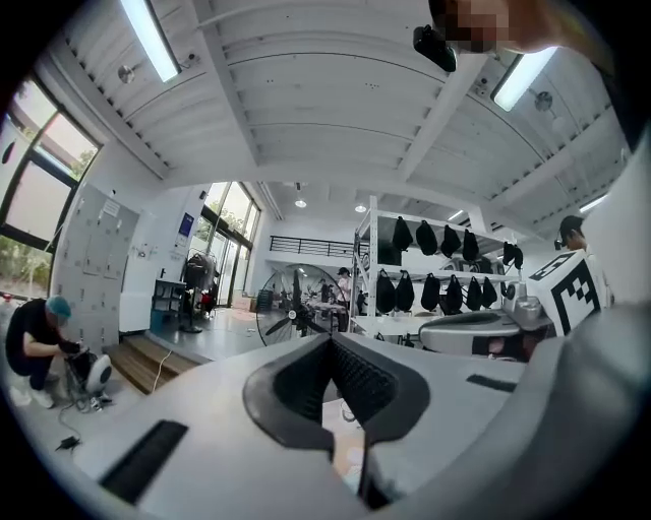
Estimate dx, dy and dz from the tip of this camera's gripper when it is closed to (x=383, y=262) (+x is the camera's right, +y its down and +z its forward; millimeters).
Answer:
(442, -11, 1071)

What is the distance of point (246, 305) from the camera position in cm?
494.7

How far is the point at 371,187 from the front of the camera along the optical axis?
1909 millimetres

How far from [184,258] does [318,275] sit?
10.932 ft

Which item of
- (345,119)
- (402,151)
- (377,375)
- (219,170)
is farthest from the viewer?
(219,170)

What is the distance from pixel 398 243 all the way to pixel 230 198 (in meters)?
5.310

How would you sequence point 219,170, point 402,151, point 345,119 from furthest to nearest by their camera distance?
1. point 219,170
2. point 402,151
3. point 345,119

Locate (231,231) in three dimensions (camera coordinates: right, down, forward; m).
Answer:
(-3.265, -0.891, 4.686)

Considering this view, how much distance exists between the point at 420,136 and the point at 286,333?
90.37 inches

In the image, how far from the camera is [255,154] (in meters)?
1.646

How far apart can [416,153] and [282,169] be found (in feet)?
5.360

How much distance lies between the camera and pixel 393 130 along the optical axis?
1.310 meters

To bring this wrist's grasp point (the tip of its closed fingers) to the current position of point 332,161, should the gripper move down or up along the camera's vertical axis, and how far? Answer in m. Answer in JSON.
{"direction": "up", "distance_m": 1.312}

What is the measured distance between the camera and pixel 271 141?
1.580 meters

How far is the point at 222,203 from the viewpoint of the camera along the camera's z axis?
3942 mm

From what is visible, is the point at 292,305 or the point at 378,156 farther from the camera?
the point at 378,156

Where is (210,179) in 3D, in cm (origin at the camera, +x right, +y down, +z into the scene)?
(-178.4, -118.8, 184.8)

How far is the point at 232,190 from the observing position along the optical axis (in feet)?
14.515

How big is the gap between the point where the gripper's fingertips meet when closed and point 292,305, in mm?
1091

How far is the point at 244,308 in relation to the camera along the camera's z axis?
4.906 m

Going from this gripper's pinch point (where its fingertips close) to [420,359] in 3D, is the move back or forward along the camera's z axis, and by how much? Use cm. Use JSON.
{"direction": "back", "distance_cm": 5.1}

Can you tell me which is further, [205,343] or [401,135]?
[205,343]

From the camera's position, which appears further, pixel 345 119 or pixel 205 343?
pixel 205 343

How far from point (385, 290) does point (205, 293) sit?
4.226 metres

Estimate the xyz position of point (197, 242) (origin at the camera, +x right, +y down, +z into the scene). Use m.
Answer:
(-3.334, -0.386, 3.253)

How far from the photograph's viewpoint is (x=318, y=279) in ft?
3.848

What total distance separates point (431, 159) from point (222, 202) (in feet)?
16.763
